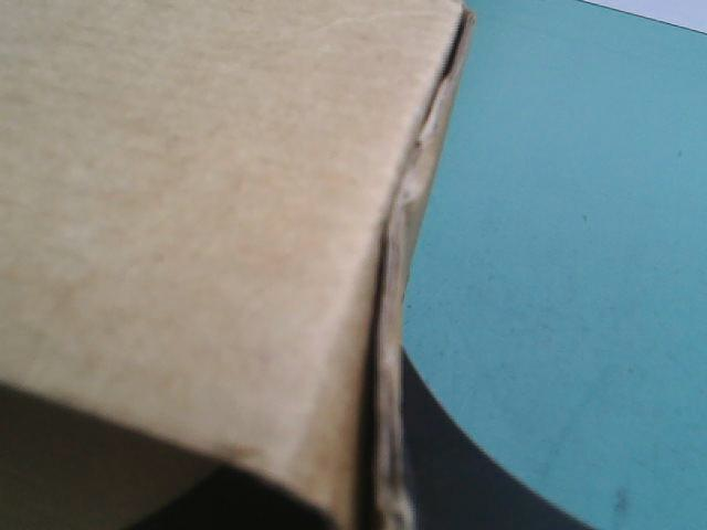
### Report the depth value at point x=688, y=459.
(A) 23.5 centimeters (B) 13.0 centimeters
(A) 23.5 centimeters

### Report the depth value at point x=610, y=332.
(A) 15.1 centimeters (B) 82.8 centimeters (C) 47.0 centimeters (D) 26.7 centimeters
(D) 26.7 centimeters

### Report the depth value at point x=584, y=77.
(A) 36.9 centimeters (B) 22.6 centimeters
(A) 36.9 centimeters

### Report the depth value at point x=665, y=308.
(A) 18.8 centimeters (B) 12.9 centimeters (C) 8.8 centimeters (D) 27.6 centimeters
(D) 27.6 centimeters

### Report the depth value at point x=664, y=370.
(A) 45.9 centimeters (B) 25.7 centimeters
(B) 25.7 centimeters

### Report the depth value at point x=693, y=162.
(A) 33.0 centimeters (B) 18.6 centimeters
(A) 33.0 centimeters

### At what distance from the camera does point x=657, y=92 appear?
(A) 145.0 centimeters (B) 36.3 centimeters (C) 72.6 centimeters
(B) 36.3 centimeters

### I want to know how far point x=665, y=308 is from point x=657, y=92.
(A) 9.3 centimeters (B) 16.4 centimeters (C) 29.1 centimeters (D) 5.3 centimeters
(B) 16.4 centimeters

